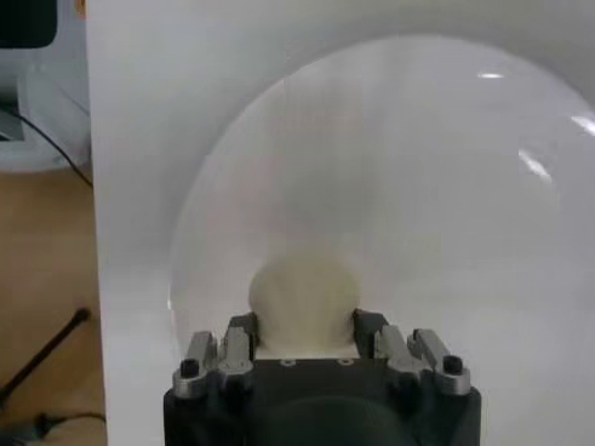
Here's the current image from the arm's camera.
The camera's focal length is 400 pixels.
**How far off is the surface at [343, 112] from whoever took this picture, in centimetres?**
24.9

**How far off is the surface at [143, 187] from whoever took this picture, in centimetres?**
26.5

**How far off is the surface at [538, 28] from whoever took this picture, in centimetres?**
26.8

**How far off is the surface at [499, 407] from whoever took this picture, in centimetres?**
27.8

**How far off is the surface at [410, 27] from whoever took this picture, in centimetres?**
26.4

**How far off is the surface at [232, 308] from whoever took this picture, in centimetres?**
26.2

